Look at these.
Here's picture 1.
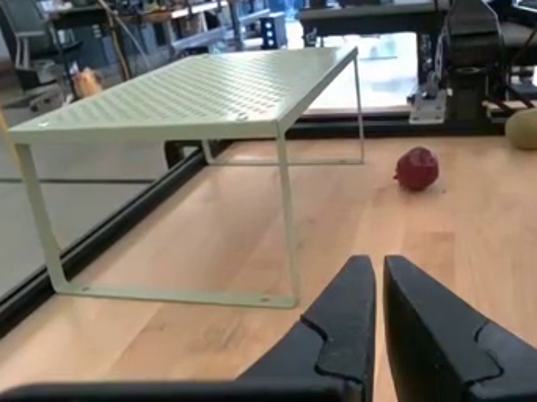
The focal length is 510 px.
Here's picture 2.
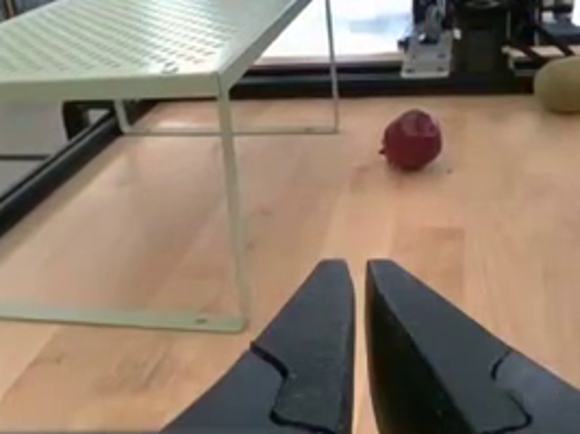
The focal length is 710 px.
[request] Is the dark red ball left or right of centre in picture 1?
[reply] right
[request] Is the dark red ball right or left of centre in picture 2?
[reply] right
